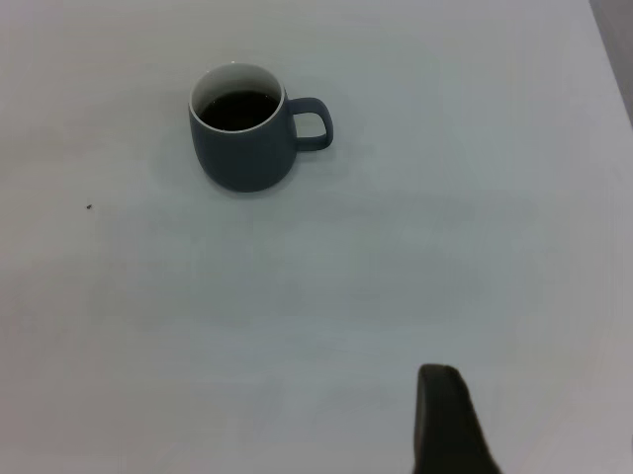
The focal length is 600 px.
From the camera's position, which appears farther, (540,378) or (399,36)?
(399,36)

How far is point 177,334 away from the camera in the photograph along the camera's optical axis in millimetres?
489

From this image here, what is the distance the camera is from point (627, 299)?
506 mm

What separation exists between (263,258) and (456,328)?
0.172 meters

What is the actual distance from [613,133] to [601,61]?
0.096 metres

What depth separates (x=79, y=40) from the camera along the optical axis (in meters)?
0.645

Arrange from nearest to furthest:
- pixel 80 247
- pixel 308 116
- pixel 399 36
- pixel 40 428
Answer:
pixel 40 428
pixel 80 247
pixel 308 116
pixel 399 36

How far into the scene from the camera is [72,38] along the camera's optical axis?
25.49 inches

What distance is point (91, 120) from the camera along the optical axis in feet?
1.945

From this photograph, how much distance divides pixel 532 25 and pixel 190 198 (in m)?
0.417

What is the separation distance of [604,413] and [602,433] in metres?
0.016

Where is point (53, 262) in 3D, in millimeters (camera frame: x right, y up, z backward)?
(-221, -17, -520)

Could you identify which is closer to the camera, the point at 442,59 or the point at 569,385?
the point at 569,385

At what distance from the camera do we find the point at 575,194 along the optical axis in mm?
556

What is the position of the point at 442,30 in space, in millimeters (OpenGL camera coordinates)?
(142, 230, -656)

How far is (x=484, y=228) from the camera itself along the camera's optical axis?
1.764 ft

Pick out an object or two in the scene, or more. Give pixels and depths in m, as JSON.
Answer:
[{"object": "handle", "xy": [315, 125], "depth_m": 0.592}, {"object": "cup", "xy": [241, 133], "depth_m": 0.481}]

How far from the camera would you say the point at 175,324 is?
49.3 cm
